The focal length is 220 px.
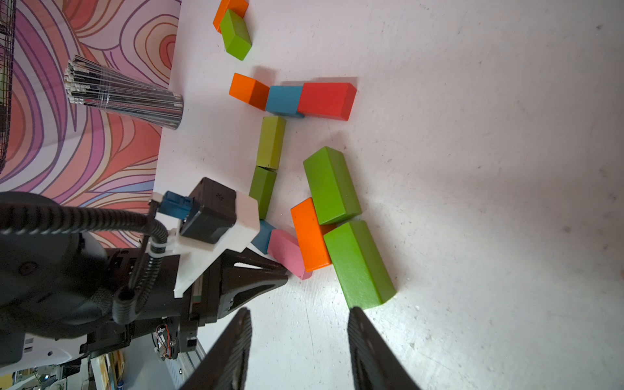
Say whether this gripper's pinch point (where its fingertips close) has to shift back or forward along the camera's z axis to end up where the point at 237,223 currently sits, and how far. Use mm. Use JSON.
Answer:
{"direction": "forward", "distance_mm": 56}

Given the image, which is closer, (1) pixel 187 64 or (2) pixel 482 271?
(2) pixel 482 271

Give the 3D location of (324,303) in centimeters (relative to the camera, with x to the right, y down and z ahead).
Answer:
(2.3, 10.4, 22.2)

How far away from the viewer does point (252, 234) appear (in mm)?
160

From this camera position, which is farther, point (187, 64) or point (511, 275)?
point (187, 64)

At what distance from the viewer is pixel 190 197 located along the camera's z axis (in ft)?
0.496

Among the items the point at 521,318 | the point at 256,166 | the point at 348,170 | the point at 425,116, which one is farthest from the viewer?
the point at 256,166

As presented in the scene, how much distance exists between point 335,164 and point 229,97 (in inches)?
10.83

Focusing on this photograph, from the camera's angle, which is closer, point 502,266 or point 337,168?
point 502,266

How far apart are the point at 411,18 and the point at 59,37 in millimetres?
743

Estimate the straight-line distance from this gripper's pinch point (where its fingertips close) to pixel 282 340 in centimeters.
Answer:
19.8

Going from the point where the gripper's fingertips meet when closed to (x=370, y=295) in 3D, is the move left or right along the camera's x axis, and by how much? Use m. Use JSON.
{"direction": "right", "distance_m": 0.050}

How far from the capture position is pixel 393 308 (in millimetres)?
177

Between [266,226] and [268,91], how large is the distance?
0.529 feet

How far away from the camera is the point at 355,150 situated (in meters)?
0.209

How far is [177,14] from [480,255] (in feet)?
2.774

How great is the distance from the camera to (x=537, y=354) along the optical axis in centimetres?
12.4

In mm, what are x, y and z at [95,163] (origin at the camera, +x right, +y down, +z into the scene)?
(-552, -78, 585)

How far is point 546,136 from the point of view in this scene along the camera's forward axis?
126 millimetres

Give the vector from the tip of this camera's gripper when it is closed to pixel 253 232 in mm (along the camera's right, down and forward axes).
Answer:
(-36, -25, 63)

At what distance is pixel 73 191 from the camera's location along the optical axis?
573mm

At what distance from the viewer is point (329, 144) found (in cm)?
23.0

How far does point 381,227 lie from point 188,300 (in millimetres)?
171

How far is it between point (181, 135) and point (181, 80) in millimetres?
137

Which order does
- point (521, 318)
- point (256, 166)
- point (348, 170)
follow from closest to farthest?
point (521, 318), point (348, 170), point (256, 166)

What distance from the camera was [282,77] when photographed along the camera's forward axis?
28.8 centimetres

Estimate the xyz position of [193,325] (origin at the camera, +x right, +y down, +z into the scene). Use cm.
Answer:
(-9.0, 10.1, 18.1)
